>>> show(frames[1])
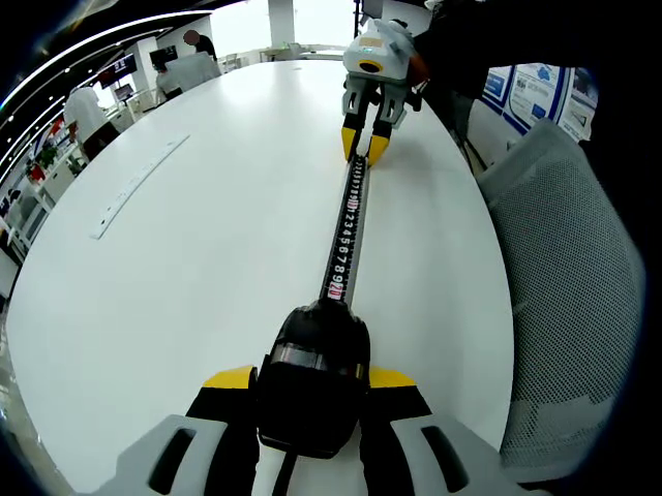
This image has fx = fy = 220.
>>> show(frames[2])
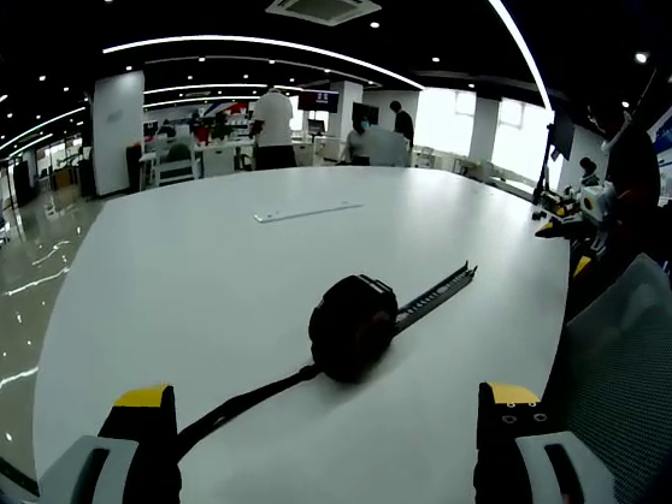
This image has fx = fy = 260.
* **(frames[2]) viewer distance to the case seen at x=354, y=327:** 19.9 cm
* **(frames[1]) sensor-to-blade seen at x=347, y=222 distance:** 21.8 cm
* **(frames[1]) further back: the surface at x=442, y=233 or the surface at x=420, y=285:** the surface at x=442, y=233
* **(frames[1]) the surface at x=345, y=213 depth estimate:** 22.5 cm
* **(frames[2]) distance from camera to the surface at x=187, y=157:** 240.7 cm
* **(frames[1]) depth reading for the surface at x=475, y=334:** 16.0 cm
